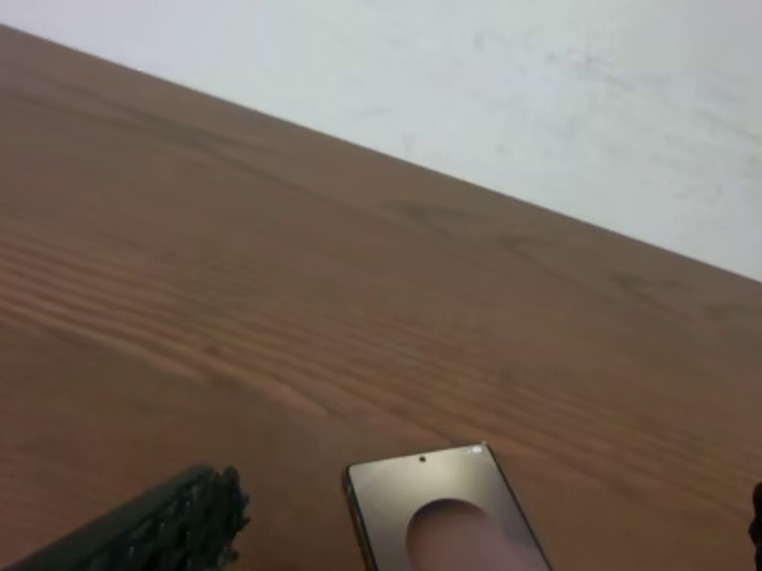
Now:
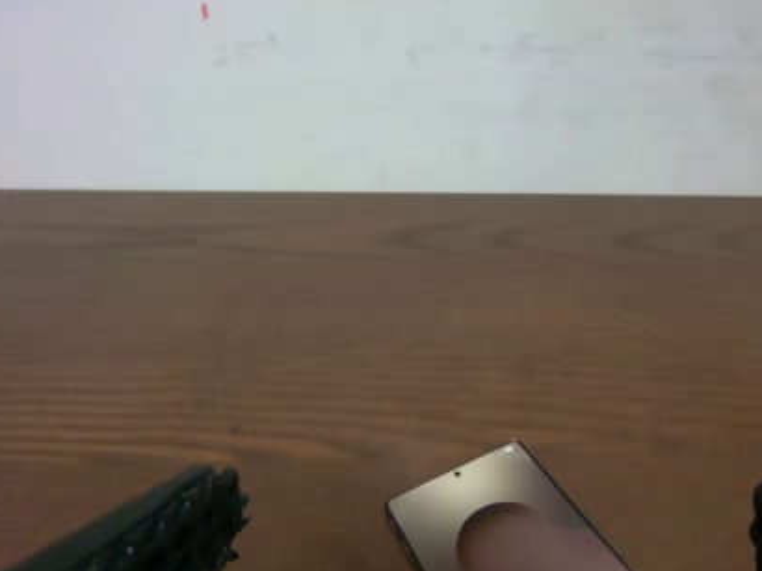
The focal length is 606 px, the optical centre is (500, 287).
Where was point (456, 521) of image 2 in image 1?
[411, 505]
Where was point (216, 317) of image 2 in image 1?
[216, 231]
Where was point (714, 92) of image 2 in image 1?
[746, 169]
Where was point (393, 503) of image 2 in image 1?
[353, 469]
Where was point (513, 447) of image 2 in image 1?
[482, 449]
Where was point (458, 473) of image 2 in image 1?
[423, 458]
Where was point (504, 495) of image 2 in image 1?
[463, 493]
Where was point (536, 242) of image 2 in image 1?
[541, 257]
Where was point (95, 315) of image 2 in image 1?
[93, 191]
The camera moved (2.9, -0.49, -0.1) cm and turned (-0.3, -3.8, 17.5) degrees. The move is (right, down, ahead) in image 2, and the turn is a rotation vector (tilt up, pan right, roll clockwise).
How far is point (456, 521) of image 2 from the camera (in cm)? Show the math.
Match in image 1: (411, 505)
Lens distortion: small
Without the rotation = (411, 505) rotated by (0.3, 3.8, -17.5) degrees = (520, 511)
Disparity in x = 520 - 456 = 64 px
Pixels from centre = 520 - 500 = 20 px
Depth = (focal length * move right - pixels from centre * move ahead) / disparity = (606 * 2.9 - 20 * (-0.1)) / 64 = (1757.4 - (-2)) / 64 = 1759.4 / 64 = 27.5 cm
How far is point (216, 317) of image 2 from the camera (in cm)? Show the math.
Match in image 1: (216, 231)
Lens distortion: small
Without the rotation = (216, 231) rotated by (0.3, 3.8, -17.5) degrees = (259, 309)
Disparity in x = 259 - 216 = 43 px
Pixels from centre = 259 - 500 = -241 px
Depth = (focal length * move right - pixels from centre * move ahead) / disparity = (606 * 2.9 - (-241) * (-0.1)) / 43 = (1757.4 - 24.1) / 43 = 1733.3 / 43 = 40.3 cm
